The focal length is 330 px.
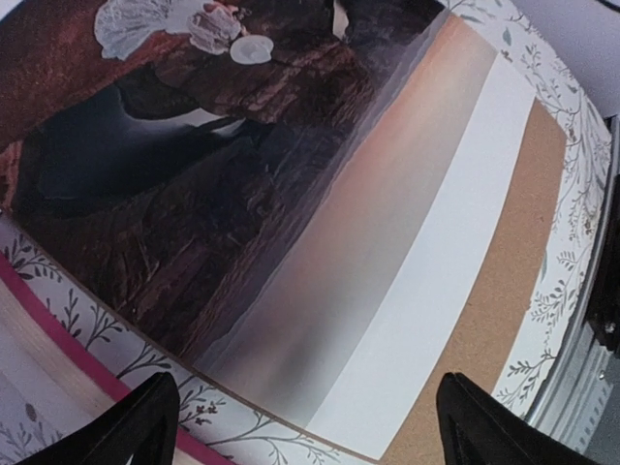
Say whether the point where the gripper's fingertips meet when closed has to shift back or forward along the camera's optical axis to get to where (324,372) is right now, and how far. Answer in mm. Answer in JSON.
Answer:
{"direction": "forward", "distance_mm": 51}

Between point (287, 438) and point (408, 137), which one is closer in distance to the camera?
point (287, 438)

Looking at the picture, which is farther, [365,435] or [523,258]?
[523,258]

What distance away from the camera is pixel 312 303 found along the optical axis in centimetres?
14.9

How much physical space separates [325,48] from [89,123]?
0.445ft

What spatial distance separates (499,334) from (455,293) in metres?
0.05

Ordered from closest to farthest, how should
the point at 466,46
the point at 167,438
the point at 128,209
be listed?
the point at 167,438 < the point at 128,209 < the point at 466,46

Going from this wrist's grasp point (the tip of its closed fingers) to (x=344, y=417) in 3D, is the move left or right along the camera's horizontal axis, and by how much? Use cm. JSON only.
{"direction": "right", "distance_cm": 1.8}

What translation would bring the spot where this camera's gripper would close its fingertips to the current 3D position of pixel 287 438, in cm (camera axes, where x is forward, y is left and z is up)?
(4.2, 1.0, -4.9)

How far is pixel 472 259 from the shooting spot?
177 millimetres

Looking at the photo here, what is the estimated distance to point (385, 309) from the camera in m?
0.16

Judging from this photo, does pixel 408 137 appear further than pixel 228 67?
Yes

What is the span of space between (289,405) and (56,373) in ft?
0.37

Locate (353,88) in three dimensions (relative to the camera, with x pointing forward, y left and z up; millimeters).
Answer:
(174, -26, 79)

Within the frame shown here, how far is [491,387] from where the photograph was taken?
0.17 meters

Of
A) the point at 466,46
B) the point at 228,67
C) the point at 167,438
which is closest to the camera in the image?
the point at 167,438

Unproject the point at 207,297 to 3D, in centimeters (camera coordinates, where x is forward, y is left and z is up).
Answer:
(13.7, 4.3, -3.0)

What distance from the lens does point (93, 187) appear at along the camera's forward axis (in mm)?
130

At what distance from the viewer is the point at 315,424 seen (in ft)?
0.46

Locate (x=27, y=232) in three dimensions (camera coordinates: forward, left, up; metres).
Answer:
(0.118, 0.132, -0.002)

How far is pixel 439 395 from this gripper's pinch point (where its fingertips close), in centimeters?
4.4

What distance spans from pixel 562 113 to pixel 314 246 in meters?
0.29

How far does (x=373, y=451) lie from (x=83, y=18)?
0.30 m

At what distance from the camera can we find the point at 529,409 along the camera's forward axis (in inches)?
6.94

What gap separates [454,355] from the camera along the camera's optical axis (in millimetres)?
164

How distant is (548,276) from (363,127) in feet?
0.58

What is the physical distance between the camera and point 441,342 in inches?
6.41
